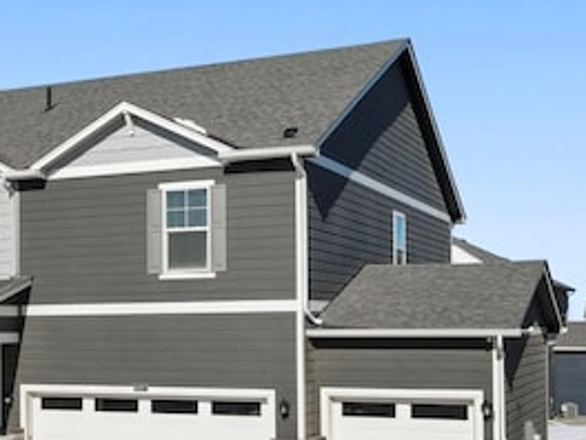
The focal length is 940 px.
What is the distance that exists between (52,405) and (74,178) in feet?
13.8

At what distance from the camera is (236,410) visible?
51.6 ft

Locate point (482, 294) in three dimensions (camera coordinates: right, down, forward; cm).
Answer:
(310, 126, 1626)

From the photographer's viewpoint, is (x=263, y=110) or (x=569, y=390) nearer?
(x=263, y=110)

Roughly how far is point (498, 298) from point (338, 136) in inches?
158

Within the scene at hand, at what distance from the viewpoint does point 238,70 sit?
20.7 metres

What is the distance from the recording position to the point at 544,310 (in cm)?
1950

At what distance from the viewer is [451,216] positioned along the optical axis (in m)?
26.1

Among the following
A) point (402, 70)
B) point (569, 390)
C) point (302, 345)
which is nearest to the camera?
point (302, 345)

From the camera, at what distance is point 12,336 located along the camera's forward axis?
1671 cm

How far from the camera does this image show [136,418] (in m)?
16.2

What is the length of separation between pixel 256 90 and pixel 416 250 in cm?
574

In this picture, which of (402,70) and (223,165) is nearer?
(223,165)

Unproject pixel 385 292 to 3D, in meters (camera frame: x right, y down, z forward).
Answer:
(1.60, 1.29, 17.06)

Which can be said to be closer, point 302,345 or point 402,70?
point 302,345

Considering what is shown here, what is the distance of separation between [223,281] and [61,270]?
10.5 feet

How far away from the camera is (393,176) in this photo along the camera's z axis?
68.4 feet

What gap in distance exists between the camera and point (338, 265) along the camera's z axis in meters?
17.3

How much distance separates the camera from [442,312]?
15.7 meters

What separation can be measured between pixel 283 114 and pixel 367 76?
2.23 metres

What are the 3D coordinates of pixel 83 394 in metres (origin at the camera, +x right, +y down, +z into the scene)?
(-3.75, 3.11, 16.45)

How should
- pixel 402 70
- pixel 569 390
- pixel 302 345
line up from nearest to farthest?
pixel 302 345 → pixel 402 70 → pixel 569 390

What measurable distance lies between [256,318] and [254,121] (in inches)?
148
